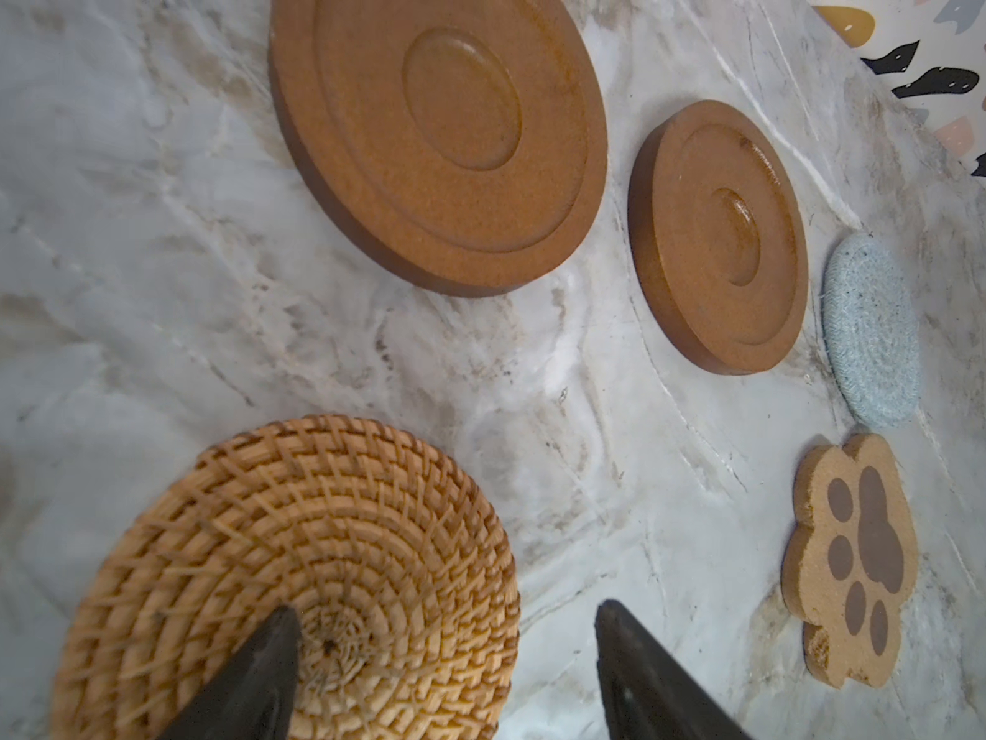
the grey-blue woven round less than 60 cm from the end effector fingertips
Return JSON.
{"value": true}

the rattan coaster at [326, 517] less than 8.8 cm from the end effector fingertips
Return JSON.
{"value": true}

